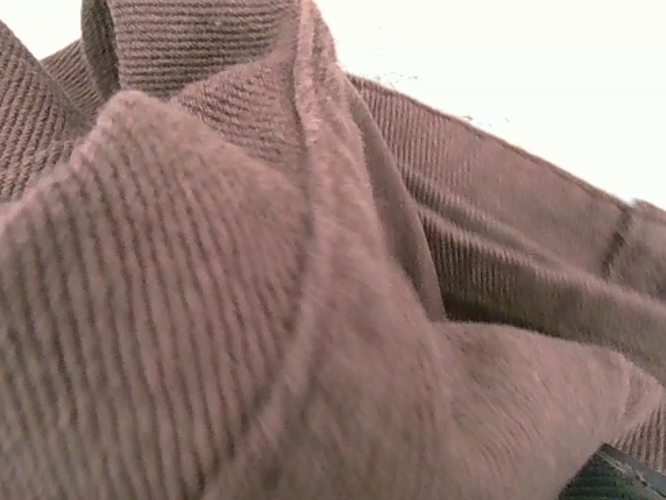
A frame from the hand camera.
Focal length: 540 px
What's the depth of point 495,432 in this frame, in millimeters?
It's about 68 mm away.
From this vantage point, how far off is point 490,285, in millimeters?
It's 115 mm away.
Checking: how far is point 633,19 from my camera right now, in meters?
That's 0.131 m.
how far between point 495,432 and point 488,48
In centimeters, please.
My estimate is 10.2 cm.
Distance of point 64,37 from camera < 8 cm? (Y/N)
N.
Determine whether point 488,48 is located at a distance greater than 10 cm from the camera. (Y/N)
Y.
